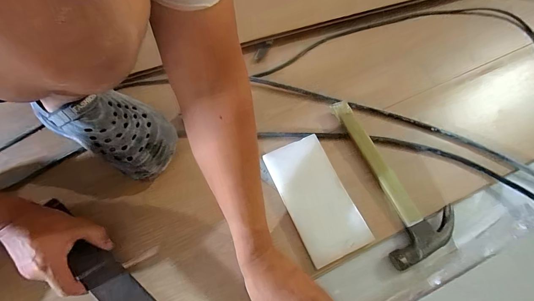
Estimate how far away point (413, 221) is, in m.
0.47
